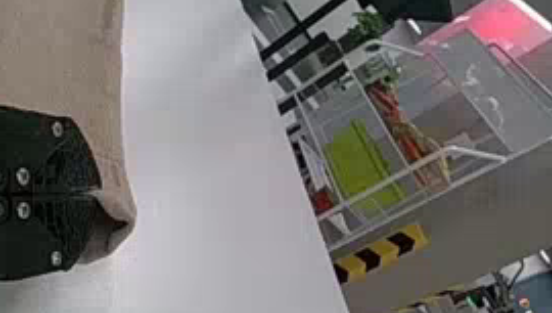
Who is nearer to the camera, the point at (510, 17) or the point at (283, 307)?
Out of the point at (510, 17) and the point at (283, 307), closest to the camera is the point at (283, 307).
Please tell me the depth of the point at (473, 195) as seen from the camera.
The point at (473, 195) lies at roughly 2.17 meters from the camera.
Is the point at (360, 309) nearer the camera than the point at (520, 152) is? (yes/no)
No.
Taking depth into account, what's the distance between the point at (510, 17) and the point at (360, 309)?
The distance from the point at (510, 17) to the point at (360, 309) is 2.00 meters.
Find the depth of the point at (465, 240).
The camera's distance to the point at (465, 240) comes out to 2.33 meters.
